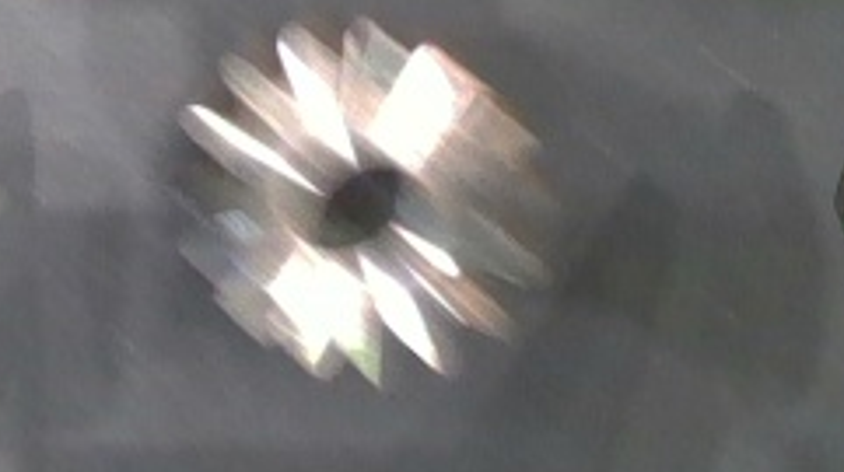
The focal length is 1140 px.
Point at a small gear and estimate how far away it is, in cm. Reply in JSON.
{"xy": [369, 190], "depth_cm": 13.9}
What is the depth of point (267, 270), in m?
0.14
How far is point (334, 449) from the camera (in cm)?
17.3
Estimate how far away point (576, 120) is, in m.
0.16
